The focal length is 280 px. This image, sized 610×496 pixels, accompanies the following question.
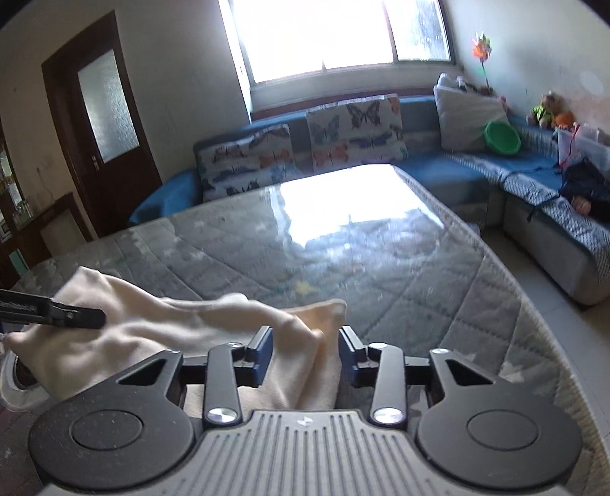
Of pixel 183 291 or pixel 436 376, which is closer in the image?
pixel 436 376

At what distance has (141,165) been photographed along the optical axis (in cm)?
195.2

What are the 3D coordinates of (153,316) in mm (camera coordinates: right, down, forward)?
(-141, 49, 233)

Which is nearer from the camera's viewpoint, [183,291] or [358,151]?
[183,291]

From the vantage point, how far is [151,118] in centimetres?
163.6

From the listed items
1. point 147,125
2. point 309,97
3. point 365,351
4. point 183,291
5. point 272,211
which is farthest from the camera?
point 309,97

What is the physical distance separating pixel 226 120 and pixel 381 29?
5.838ft

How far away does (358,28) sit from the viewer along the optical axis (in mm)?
1926

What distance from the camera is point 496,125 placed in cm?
135.8

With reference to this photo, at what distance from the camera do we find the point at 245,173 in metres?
1.60

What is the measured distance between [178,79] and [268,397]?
2120mm

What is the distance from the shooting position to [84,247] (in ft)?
1.95

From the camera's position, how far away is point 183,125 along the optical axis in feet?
5.59

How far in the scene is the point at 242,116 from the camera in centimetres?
173.3

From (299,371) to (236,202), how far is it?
1.426 ft

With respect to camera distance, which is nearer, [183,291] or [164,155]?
[183,291]

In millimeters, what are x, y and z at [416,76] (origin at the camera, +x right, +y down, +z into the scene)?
(1035, -1752, 2062)

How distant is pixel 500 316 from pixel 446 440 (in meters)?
0.19

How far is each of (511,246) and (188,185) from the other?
184.5 cm

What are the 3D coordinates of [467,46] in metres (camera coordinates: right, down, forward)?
(1.513, -2.033, 1.718)

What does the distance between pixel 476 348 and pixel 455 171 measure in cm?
143.9

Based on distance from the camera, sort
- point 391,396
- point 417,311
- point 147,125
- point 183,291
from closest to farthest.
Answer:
point 391,396, point 417,311, point 183,291, point 147,125

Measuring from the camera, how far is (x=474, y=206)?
1266 millimetres
